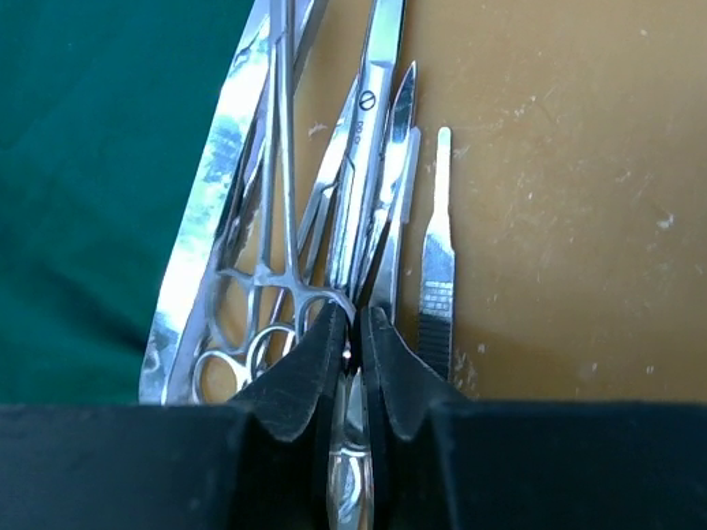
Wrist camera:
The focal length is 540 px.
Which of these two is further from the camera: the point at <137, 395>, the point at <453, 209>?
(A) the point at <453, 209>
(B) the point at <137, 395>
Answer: (B)
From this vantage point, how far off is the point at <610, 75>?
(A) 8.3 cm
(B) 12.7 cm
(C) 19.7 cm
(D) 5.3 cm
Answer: (B)
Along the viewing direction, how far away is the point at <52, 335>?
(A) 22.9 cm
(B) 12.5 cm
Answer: (A)
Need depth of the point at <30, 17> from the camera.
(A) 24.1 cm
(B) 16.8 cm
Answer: (A)
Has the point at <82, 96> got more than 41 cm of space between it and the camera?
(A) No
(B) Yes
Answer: (A)
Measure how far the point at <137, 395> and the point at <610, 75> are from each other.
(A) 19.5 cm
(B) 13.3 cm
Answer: (A)
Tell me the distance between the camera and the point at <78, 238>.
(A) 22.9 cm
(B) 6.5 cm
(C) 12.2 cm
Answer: (A)
